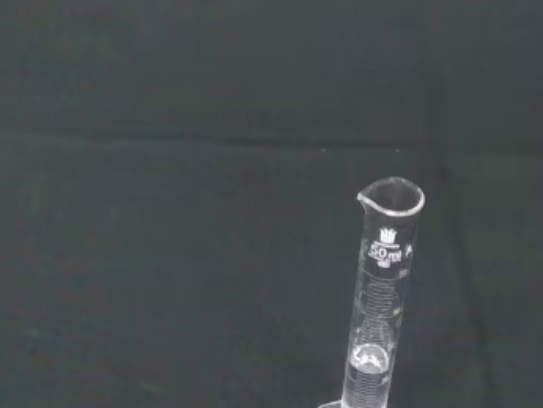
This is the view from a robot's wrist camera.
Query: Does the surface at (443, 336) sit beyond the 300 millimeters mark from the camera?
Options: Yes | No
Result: Yes
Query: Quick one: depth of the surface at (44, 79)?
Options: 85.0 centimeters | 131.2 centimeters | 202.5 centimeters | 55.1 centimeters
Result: 85.0 centimeters
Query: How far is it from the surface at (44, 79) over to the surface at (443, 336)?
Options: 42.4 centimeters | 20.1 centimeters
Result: 42.4 centimeters
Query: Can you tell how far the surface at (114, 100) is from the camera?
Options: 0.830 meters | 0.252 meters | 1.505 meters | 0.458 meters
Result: 0.830 meters
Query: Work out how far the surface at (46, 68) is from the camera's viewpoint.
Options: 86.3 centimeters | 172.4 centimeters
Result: 86.3 centimeters
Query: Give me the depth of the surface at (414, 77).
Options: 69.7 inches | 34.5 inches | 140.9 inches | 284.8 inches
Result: 34.5 inches
